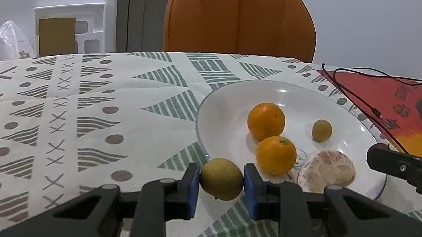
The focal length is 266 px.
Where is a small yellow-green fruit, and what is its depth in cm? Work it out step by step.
Location: (321, 131)
Edge pixels: (322, 119), (322, 142)
Apparent size = 142 - 119 = 23 px
Actual size ~ 2.7 cm
Distance from the camera = focal length * actual size / apparent size = 266 * 2.7 / 23 = 31.2 cm
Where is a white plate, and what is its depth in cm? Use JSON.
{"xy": [225, 104], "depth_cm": 29.3}
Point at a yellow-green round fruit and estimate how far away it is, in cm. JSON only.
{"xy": [220, 178], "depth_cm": 13.3}
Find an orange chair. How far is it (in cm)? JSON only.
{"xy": [238, 11], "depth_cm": 71.6}
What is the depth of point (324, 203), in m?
0.092
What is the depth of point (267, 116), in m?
0.272
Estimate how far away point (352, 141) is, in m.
0.288
